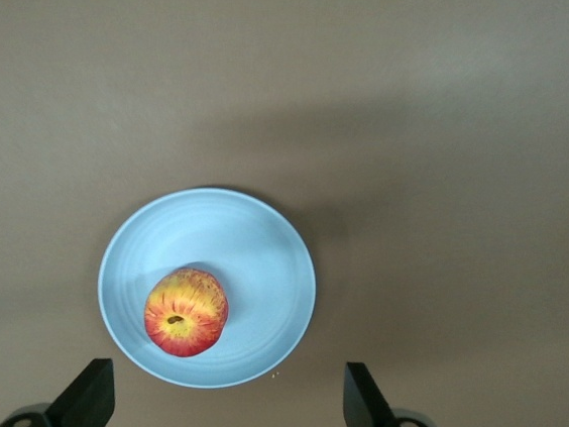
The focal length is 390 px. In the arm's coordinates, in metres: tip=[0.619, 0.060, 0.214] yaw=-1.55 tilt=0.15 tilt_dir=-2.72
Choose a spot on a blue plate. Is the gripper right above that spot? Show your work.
Blue plate: pixel (221, 232)
Spot straight below the gripper: (229, 253)
Gap right in the picture ≈ -0.007 m
Gap up in the picture ≈ 0.020 m
Picture right, in the arm's axes = (cos(yaw), sin(yaw)) = (cos(-1.55), sin(-1.55)) = (0.021, -1.000)
Picture up, in the arm's axes = (-sin(yaw), cos(yaw)) = (1.000, 0.021)
Move = gap right × picture right + gap up × picture up = -0.007 × (0.021, -1.000) + 0.020 × (1.000, 0.021) = (0.020, 0.007) m
Goal = tip + move = (0.619, 0.060) + (0.020, 0.007) = (0.639, 0.067) m
Length of the move = √(0.020² + 0.007²) = 0.021 m
Lined up (within 0.02 m)? 0.021 ≥ 0.02, so no
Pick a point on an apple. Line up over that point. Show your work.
Apple: pixel (187, 304)
Spot straight below the gripper: (229, 253)
Gap right in the picture ≈ -0.036 m
Gap up in the picture ≈ -0.027 m
Picture right, in the arm's axes = (cos(yaw), sin(yaw)) = (cos(-1.55), sin(-1.55)) = (0.021, -1.000)
Picture up, in the arm's axes = (-sin(yaw), cos(yaw)) = (1.000, 0.021)
Move = gap right × picture right + gap up × picture up = -0.036 × (0.021, -1.000) + (-0.027) × (1.000, 0.021) = (-0.028, 0.035) m
Goal = tip + move = (0.619, 0.060) + (-0.028, 0.035) = (0.591, 0.095) m
Length of the move = √((-0.028)² + 0.035²) = 0.045 m
Already lined up (within 0.02 m)? 0.045 ≥ 0.02, so no
